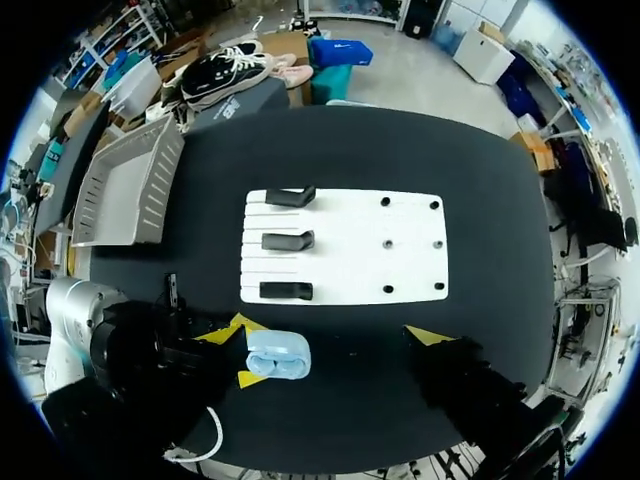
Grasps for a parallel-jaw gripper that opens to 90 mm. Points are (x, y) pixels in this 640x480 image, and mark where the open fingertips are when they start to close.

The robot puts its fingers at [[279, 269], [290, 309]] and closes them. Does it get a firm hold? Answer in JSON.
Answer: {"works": true}

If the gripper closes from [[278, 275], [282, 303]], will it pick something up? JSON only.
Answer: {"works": true}

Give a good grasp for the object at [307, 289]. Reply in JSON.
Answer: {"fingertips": [[287, 273], [288, 305]]}

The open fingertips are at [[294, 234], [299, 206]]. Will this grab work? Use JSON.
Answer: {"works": false, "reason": "finger_hits_object"}

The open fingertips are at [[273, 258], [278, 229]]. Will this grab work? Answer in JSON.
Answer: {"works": true}

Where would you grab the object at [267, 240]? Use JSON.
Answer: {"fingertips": [[290, 228], [290, 259]]}

